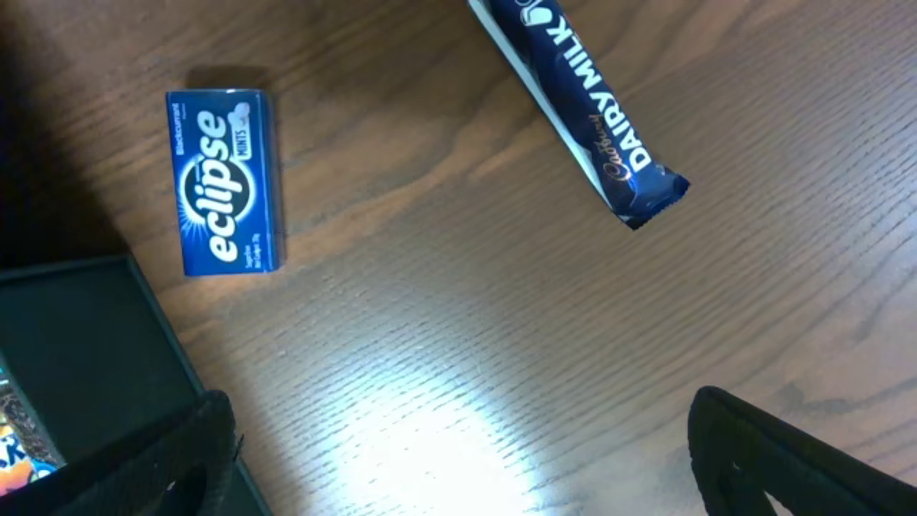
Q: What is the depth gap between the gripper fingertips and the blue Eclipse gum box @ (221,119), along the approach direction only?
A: 12.4 centimetres
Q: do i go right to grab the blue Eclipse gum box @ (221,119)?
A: no
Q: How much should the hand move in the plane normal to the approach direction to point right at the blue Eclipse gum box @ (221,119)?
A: 9.7 centimetres left; 4.3 centimetres up
